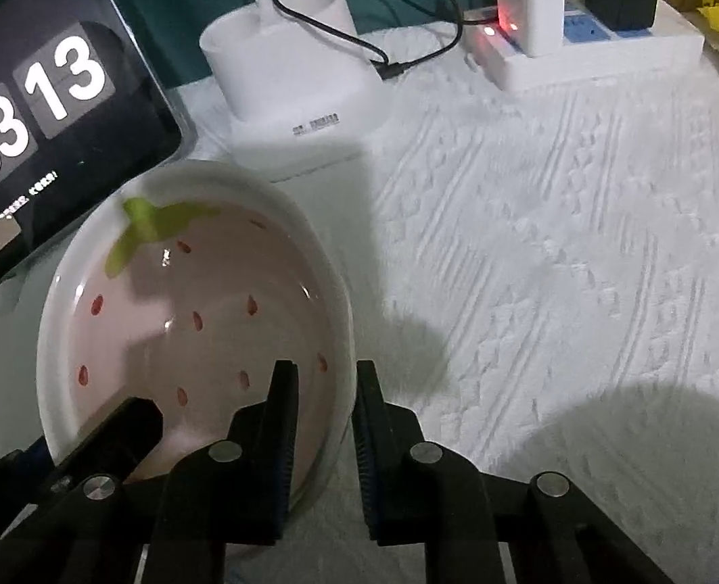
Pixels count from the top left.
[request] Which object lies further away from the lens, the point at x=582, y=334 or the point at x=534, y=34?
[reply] The point at x=534, y=34
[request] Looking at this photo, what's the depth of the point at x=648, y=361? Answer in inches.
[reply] ~5.8 inches
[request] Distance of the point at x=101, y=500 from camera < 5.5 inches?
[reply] Yes
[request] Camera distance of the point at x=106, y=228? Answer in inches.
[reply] ~5.0 inches
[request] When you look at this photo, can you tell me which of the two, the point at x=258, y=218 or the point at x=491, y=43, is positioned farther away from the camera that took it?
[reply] The point at x=491, y=43
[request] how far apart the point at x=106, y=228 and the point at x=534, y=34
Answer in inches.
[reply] ~9.3 inches
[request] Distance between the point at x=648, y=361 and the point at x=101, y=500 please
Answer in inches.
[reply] ~7.7 inches
